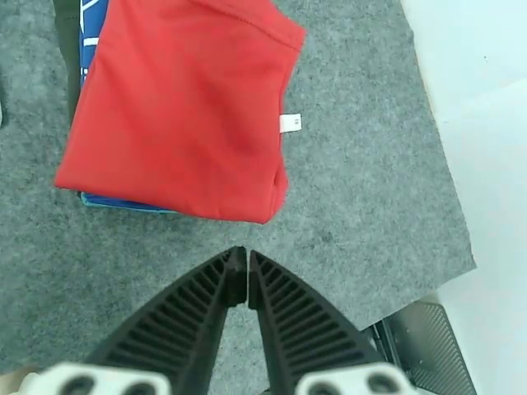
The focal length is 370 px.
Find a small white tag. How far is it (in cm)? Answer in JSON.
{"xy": [290, 123], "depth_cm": 27.4}
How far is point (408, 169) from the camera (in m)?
0.438
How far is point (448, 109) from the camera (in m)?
0.468
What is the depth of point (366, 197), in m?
0.406
